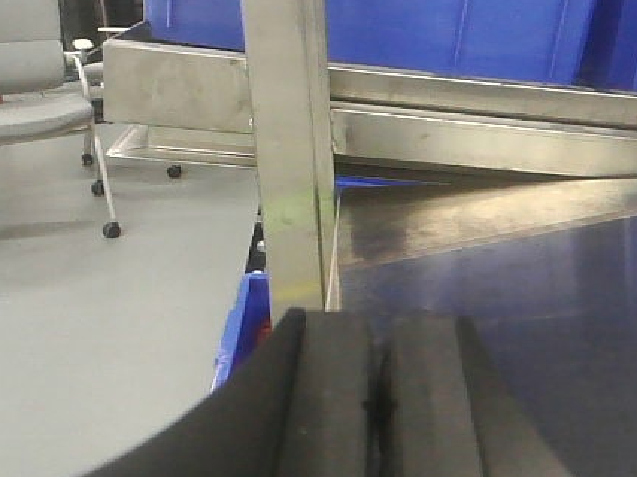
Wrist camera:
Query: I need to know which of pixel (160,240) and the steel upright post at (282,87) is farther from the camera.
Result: pixel (160,240)
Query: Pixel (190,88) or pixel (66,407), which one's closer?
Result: pixel (190,88)
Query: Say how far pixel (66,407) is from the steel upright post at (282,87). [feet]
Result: around 4.9 feet
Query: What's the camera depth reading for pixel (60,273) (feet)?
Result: around 8.2 feet
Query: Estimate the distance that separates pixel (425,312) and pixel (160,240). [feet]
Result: around 7.8 feet
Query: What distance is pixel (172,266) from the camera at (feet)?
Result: around 8.3 feet
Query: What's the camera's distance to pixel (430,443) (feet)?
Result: around 0.3 feet
